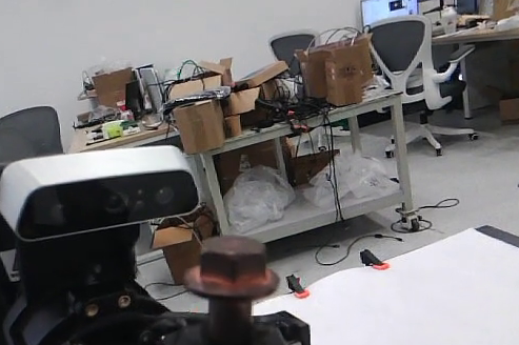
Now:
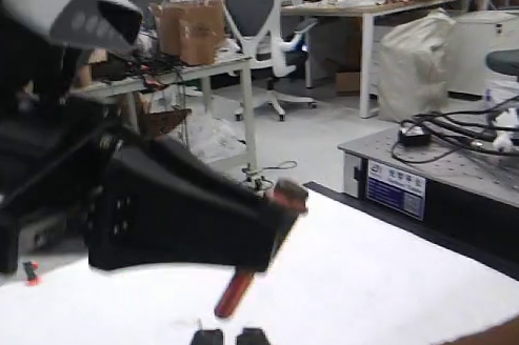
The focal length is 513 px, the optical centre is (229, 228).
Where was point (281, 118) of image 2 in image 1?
[438, 152]
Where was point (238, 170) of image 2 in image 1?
[392, 210]
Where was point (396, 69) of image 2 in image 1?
out of view
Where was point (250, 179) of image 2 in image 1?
[405, 219]
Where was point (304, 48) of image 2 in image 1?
[461, 78]
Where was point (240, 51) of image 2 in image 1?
[389, 86]
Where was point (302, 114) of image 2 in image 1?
[462, 146]
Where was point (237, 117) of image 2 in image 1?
[387, 154]
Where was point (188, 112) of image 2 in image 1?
[336, 152]
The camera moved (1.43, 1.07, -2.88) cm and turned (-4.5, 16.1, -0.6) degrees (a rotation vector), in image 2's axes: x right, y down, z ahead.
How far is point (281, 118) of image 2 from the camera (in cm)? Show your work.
In image 1: (438, 152)
Lens distortion: small
Corrected for the turn = (438, 152) rotated by (4.5, -16.1, 0.6) degrees = (286, 118)
Parallax in x = 286 - 281 = 5 px, too small to triangulate
Depth ≈ 382.0 cm
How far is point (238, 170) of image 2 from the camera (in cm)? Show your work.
In image 1: (392, 210)
Lens distortion: small
Corrected for the turn = (392, 210) rotated by (4.5, -16.1, 0.6) degrees = (243, 172)
Parallax in x = 243 - 238 = 5 px, too small to triangulate
Depth ≈ 288.4 cm
